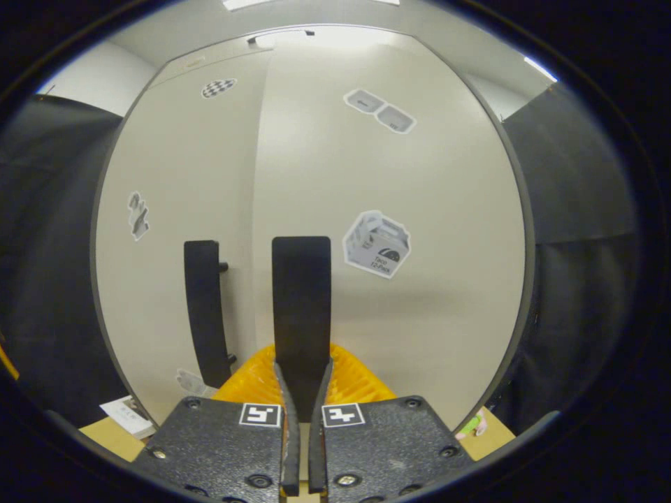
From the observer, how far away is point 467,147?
0.153 metres

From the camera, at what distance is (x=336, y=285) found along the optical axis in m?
0.151

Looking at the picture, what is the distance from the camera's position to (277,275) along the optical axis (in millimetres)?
108

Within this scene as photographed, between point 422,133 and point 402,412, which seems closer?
point 402,412

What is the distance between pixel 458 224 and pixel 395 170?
6.5 centimetres

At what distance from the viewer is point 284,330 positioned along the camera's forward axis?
10.7cm

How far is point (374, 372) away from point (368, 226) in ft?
0.402

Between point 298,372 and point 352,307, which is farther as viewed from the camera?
point 352,307

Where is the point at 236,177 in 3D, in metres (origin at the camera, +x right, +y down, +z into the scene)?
(-0.073, -0.065, 0.149)

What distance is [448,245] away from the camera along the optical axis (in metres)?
0.149

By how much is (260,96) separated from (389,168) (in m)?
0.140

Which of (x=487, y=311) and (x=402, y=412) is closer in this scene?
(x=402, y=412)

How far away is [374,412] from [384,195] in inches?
5.66

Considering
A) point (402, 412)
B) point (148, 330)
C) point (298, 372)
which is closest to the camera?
point (402, 412)

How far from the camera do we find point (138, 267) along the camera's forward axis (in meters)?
0.147

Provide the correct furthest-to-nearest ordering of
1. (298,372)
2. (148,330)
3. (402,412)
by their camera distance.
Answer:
(148,330), (298,372), (402,412)

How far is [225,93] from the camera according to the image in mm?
154

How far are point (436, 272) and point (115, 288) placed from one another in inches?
11.95

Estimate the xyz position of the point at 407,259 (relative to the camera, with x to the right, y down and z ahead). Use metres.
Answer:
(0.050, 0.006, 0.151)

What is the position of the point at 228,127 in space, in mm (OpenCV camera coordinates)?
(-87, -124, 150)

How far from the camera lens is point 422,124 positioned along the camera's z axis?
0.495ft

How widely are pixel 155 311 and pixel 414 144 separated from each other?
0.896ft

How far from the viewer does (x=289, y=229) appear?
14.7 cm
